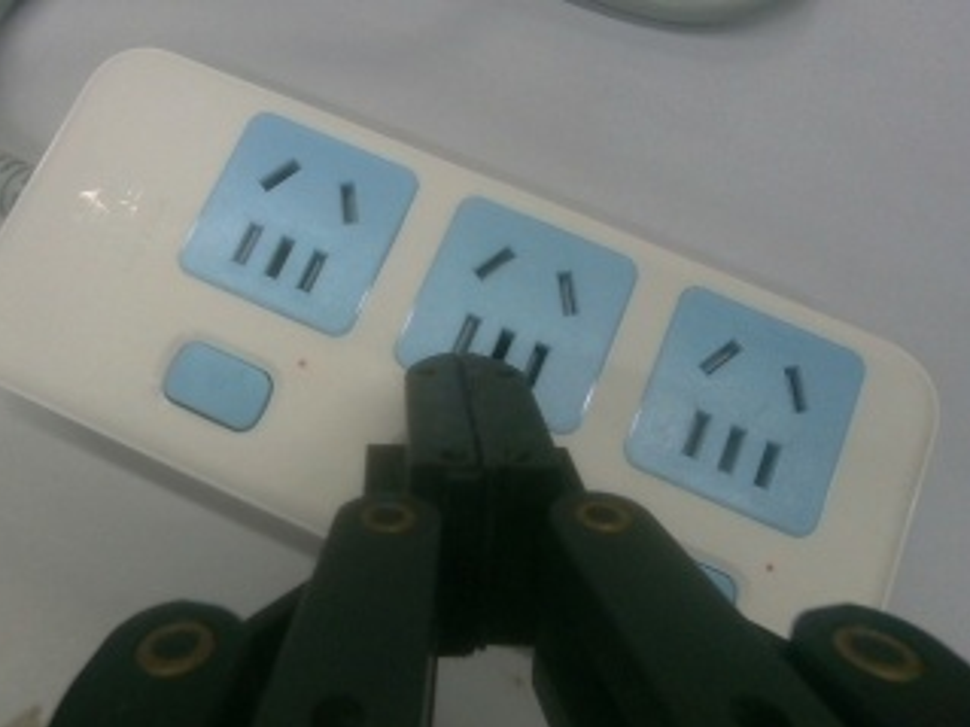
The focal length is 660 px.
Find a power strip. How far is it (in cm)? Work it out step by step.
Location: (214, 241)
Edges: (21, 197), (896, 557)
Apparent size = sqrt((896 - 21)^2 + (557 - 197)^2) = 946 px
Actual size: about 16.2 cm
Depth = focal length * actual size / apparent size = 660 * 16.2 / 946 = 11.3 cm
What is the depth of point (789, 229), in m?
0.147
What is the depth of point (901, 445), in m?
0.109
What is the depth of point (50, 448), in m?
0.139
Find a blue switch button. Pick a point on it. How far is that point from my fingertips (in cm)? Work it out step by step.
Where the fingertips would meet: at (452, 415), depth: about 11.2 cm
Blue switch button: at (217, 384), depth: about 11.2 cm
Ahead = object depth - fingertip depth = 11.2 - 11.2 = 0.0 cm
Right of the fingertips: about -4.0 cm
Down from the fingertips: about -0.5 cm
Straight-line distance = sqrt(ahead^2 + right^2 + down^2) = sqrt(0.0^2 + (-4.0)^2 + (-0.5)^2) = 4.0 cm
